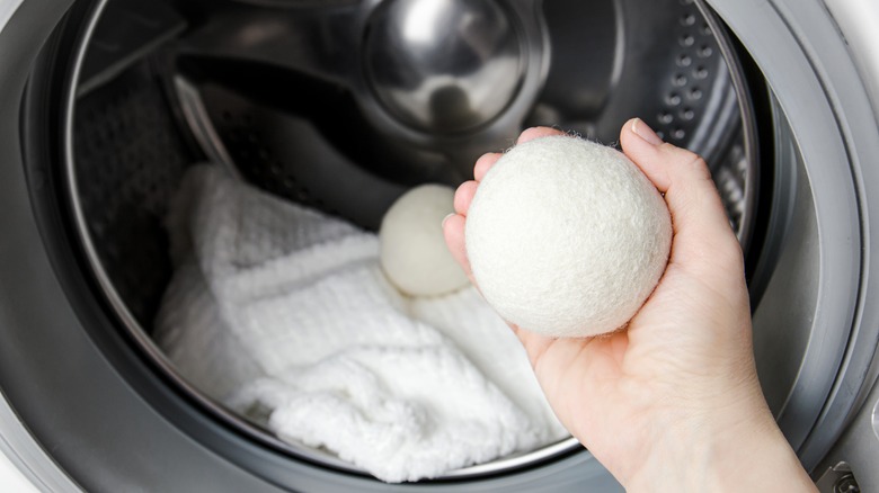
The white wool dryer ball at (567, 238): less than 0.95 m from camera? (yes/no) Yes.
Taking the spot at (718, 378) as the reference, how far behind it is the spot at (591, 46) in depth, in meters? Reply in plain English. Along the depth axis, the spot at (591, 46) lies beyond the spot at (718, 378) by 0.201 m.
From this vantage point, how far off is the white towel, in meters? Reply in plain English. The white towel sits 0.627 m from the camera.
